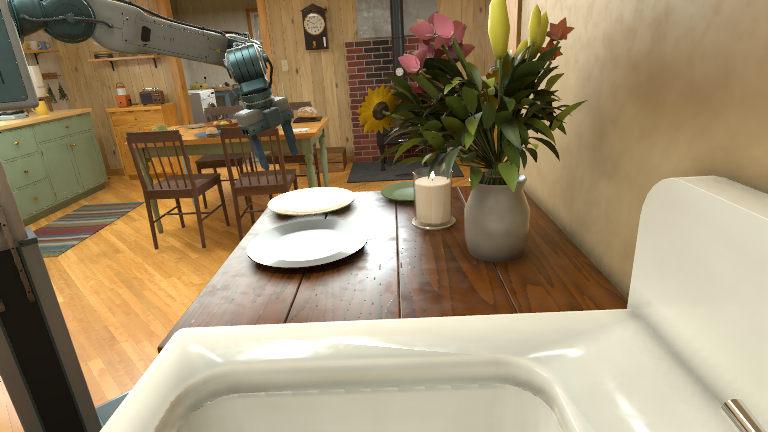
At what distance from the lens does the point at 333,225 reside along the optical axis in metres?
1.070

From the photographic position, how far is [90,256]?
3354 millimetres

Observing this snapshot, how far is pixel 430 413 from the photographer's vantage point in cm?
56.6

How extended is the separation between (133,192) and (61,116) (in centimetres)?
98.1

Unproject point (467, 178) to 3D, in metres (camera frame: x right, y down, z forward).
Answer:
(0.867, -0.389, 4.711)

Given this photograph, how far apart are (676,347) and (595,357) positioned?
0.091 meters

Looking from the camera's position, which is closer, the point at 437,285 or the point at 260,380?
the point at 260,380

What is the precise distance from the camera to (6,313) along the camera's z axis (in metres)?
1.116

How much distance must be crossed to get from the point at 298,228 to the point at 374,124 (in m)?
0.350

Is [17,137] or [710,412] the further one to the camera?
[17,137]

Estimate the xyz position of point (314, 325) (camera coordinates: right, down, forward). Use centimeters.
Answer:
(-9.6, 15.1, 62.7)

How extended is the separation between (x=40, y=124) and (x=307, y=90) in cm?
265.7

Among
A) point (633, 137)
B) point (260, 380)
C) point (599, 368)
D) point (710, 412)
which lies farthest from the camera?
point (633, 137)

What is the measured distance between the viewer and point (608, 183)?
778 mm

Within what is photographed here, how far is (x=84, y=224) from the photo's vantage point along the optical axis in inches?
158.83

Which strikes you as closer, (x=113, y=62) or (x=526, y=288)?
(x=526, y=288)

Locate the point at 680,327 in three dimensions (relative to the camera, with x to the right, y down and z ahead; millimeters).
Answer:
(335, 126, 512)

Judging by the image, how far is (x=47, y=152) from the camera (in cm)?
431.7

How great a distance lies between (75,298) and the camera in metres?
2.753

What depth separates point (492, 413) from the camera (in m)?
0.564

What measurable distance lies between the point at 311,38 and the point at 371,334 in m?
5.065

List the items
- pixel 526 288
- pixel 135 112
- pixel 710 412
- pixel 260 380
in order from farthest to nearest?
pixel 135 112
pixel 526 288
pixel 260 380
pixel 710 412

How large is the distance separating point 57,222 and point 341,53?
131.66 inches
